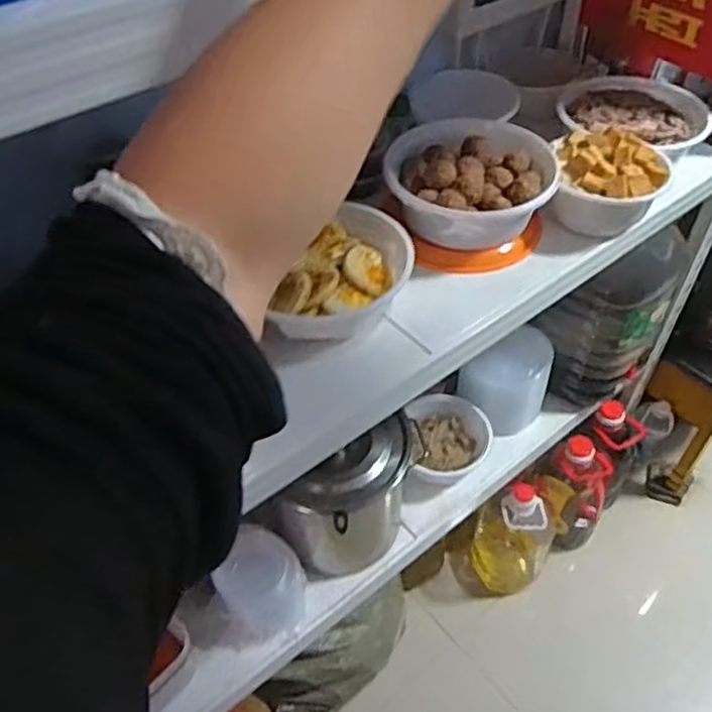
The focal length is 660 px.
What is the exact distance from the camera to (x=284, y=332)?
832mm

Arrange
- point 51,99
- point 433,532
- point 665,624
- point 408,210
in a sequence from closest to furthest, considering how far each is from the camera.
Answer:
1. point 51,99
2. point 408,210
3. point 433,532
4. point 665,624

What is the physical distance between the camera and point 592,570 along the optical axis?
1.911 m

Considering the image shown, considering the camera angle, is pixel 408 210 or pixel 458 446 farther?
pixel 458 446

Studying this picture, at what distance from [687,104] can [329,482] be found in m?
0.891

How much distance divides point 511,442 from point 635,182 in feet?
1.961

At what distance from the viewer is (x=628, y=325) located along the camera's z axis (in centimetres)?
121.3

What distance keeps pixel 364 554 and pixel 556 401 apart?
527mm

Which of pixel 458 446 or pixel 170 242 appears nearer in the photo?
pixel 170 242

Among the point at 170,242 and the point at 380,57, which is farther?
the point at 380,57

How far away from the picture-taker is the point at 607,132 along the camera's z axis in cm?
101.9

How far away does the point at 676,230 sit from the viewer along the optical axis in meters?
1.235

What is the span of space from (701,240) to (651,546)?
1.000m

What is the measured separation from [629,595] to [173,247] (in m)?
1.955

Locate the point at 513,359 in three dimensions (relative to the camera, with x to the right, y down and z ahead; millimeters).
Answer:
(307, 7, 1292)

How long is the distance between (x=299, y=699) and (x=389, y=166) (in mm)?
1100

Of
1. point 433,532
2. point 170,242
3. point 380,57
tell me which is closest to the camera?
point 170,242

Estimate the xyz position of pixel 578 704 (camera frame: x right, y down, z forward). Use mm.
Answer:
(585, 917, 1748)

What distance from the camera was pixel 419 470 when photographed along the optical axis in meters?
1.286

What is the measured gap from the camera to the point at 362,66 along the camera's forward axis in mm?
312

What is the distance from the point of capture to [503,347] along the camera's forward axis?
1.287 m

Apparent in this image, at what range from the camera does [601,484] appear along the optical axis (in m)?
1.604

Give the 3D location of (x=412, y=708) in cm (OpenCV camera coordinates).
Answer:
(13.9, 86.1, 162.3)
